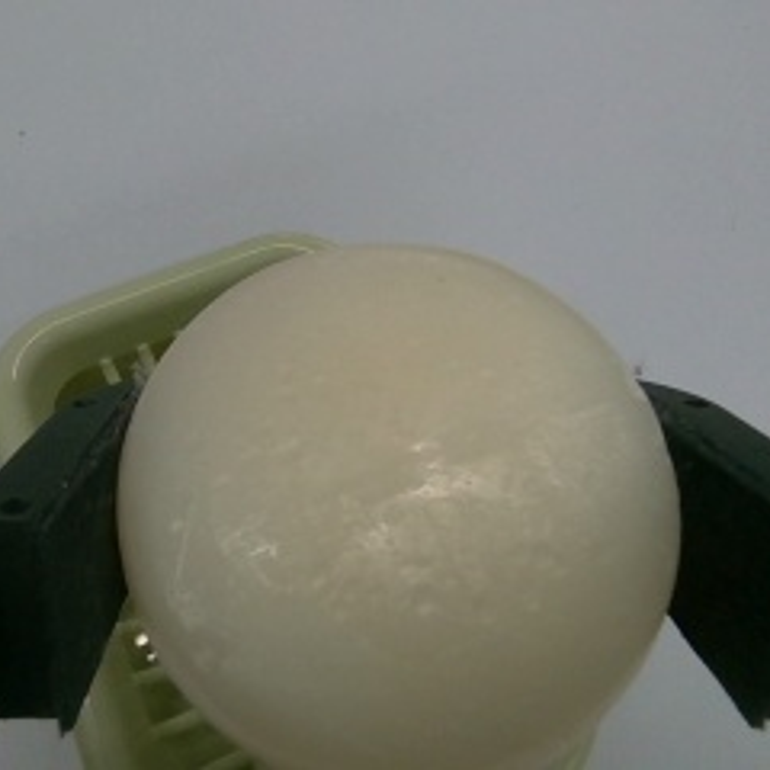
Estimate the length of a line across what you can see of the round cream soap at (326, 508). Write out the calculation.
Actual size ≈ 6.2 cm
Endpoints: (120, 508), (675, 508)
Apparent size = 675 − 120 = 555 px
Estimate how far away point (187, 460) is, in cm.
7.5
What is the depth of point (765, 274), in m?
0.192
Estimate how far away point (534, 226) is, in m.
0.199
